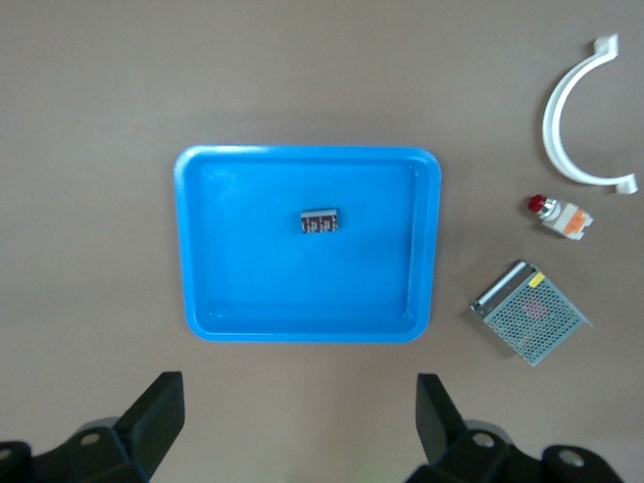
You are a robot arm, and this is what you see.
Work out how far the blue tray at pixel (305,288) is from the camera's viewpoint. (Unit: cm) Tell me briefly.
The blue tray at pixel (305,288) sits 55.9 cm from the camera.
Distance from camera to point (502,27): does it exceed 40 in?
no
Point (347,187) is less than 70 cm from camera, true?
yes
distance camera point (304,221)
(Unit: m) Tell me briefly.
Looking through the camera, point (304,221) is about 0.506 m away.
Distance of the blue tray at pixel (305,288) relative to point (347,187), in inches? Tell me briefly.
Measured point to point, point (347,187) and the blue tray at pixel (305,288) are 6.0 in apart.
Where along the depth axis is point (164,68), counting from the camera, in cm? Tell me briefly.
The z-distance from the camera to point (164,68) is 48.9 cm.
